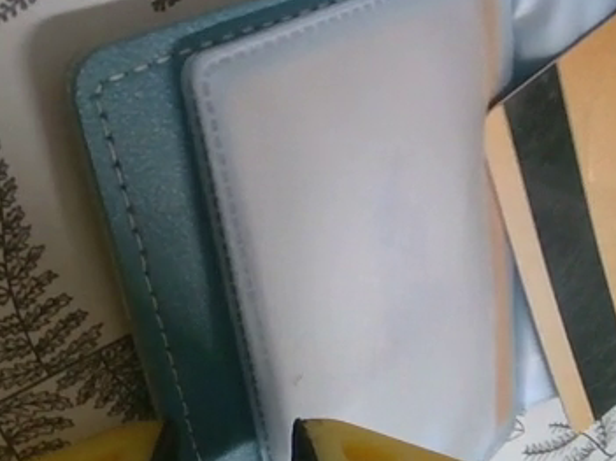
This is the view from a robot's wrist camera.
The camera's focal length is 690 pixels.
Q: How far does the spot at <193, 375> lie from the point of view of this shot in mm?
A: 91 millimeters
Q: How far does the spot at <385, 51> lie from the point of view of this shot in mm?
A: 94 millimeters
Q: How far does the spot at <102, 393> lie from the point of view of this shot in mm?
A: 89 millimeters
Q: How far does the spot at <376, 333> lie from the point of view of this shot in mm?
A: 108 millimeters
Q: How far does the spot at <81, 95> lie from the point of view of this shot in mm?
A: 73 millimeters
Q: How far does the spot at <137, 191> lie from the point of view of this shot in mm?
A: 79 millimeters
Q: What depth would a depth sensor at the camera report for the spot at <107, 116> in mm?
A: 75 millimeters
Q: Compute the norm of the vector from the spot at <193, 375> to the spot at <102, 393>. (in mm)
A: 12 millimeters
